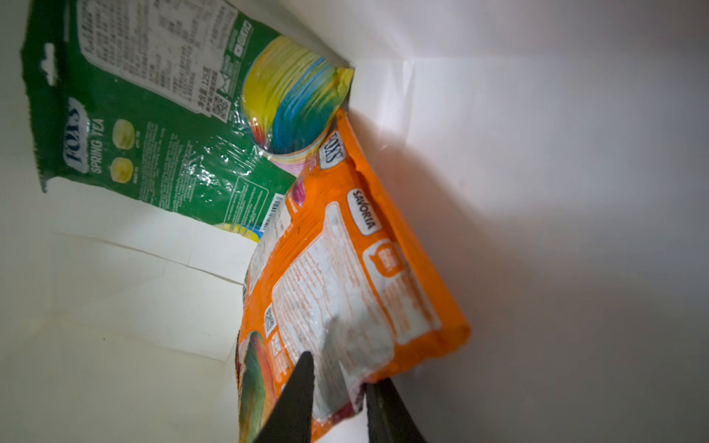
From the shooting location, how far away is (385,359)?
0.234 ft

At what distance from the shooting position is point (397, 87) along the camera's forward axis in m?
0.105

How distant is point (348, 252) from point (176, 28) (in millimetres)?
125

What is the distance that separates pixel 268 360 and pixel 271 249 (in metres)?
0.055

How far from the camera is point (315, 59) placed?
0.128 metres

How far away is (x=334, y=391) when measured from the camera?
3.32 inches

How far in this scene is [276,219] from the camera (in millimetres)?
151

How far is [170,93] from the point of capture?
128mm

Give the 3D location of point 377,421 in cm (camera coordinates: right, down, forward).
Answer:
(1.0, 5.1, 6.8)

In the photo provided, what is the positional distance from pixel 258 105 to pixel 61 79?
9.2 cm

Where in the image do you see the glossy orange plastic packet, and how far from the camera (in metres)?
[345,276], 0.093 metres

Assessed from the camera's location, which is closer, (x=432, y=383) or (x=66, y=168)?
(x=432, y=383)

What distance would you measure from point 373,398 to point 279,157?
0.120 meters

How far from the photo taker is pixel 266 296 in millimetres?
139

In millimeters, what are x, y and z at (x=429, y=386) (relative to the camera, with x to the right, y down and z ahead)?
(33, 56, 91)

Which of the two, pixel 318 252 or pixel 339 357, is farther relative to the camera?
pixel 318 252

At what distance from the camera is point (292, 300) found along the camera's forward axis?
0.120 m

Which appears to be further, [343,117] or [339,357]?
[343,117]
